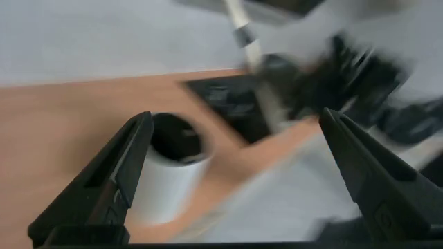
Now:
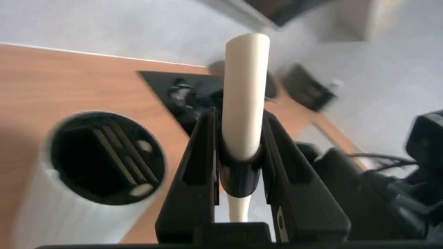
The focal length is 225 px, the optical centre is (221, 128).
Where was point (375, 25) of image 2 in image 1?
out of view
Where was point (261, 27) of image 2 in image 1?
[283, 23]
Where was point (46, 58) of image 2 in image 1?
[114, 84]
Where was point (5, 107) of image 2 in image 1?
[97, 123]
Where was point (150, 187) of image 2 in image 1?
[199, 159]
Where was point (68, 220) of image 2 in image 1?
[152, 183]
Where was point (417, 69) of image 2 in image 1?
out of view
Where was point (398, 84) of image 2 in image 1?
out of view
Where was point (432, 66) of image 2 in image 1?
out of view
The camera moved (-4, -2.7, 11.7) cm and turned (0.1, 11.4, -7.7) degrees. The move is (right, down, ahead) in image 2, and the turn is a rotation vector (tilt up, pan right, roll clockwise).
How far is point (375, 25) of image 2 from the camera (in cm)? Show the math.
Same point in image 1: out of view, so can't triangulate
Estimated depth ~ 123.5 cm
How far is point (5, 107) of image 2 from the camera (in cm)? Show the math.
Same point in image 1: (97, 123)
Lens distortion: too large to triangulate
Estimated depth ~ 41.3 cm
